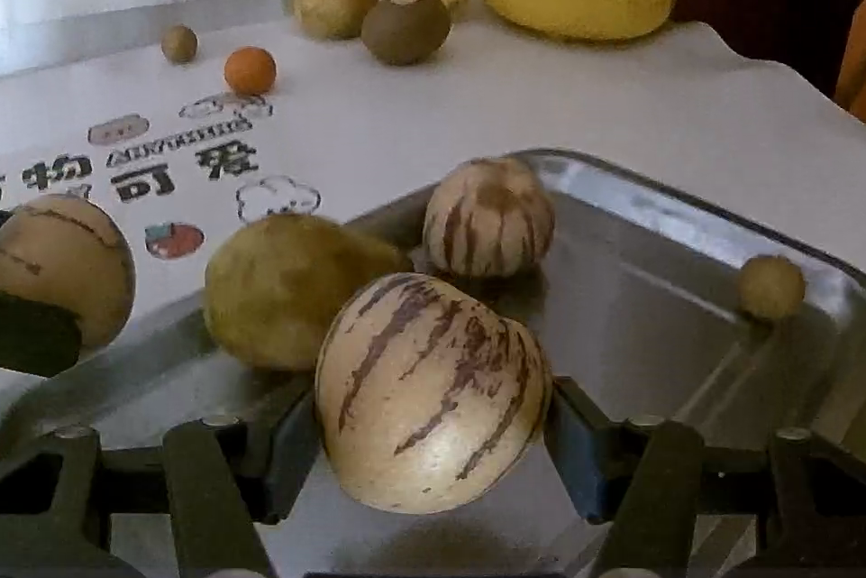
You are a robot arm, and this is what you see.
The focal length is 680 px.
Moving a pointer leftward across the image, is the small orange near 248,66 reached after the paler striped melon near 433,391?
yes
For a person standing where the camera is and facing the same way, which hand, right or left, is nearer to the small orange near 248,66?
left
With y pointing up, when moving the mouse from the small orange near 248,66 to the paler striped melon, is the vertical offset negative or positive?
negative
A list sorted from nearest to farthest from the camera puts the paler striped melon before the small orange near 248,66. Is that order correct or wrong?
correct
